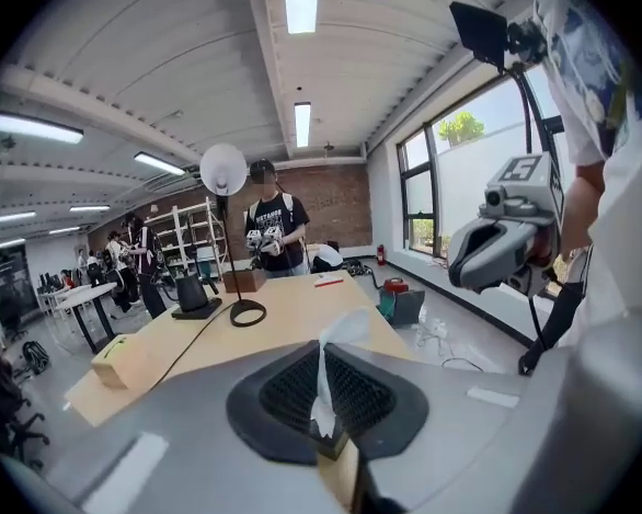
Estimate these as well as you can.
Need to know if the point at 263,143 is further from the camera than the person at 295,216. yes
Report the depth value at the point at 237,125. 2.21 m
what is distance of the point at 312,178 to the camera 4.00 m
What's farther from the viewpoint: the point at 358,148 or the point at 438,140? the point at 358,148
